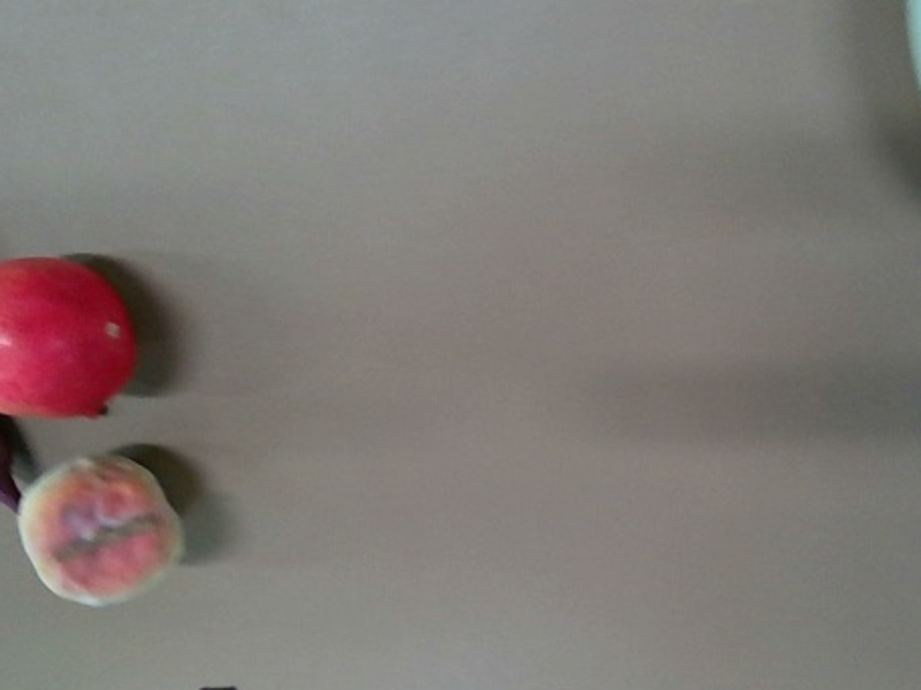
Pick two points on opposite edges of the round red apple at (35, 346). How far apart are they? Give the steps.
Physical span ≈ 7.4 cm
Opposite edges: (35, 257), (35, 415)
Span in the image = 415 - 257 = 158 px
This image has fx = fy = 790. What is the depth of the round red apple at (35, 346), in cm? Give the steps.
Depth = focal length · physical span / span in the image = 790 · 7.4 / 158 = 37.0 cm
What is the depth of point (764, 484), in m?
0.384
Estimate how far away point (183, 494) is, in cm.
45.3
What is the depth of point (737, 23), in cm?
29.8
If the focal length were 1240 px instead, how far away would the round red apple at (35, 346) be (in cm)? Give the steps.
Depth = focal length · physical span / span in the image = 1240 · 7.4 / 158 = 58.1 cm
